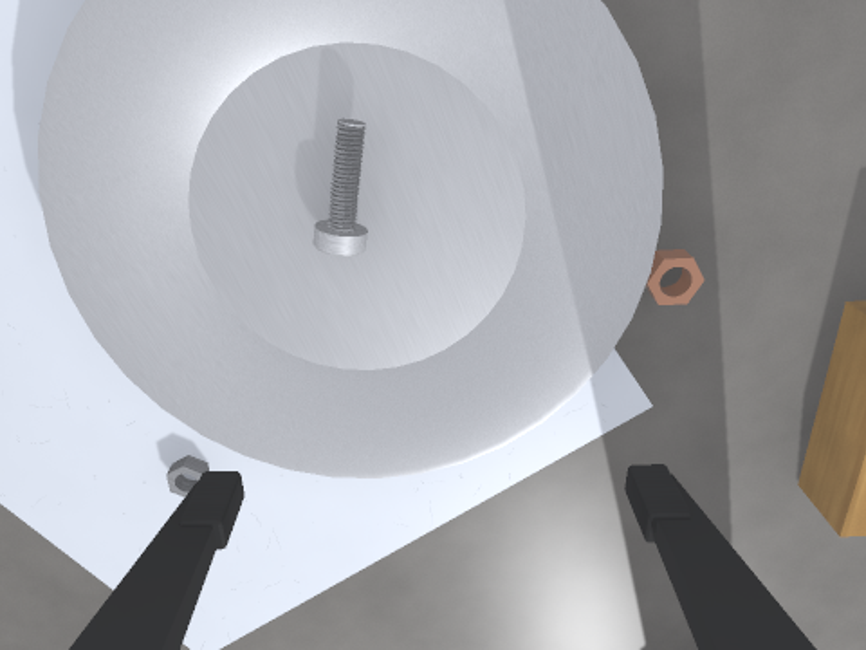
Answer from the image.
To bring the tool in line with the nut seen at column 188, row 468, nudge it left.
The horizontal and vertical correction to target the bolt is 1 inch left and 1 inch up.
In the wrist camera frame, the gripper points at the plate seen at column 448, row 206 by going up.
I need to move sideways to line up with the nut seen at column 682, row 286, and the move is 4 inches right.
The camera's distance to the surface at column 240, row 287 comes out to 10 inches.
